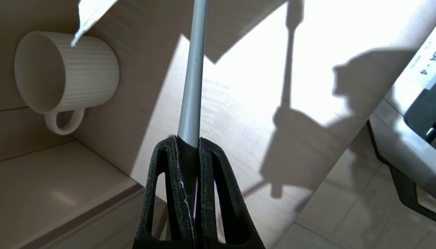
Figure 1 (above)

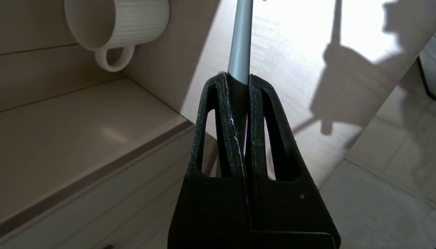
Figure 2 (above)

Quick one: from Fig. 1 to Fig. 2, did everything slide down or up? Up
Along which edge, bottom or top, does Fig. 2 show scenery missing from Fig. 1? Bottom
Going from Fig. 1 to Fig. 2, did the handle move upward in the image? Yes
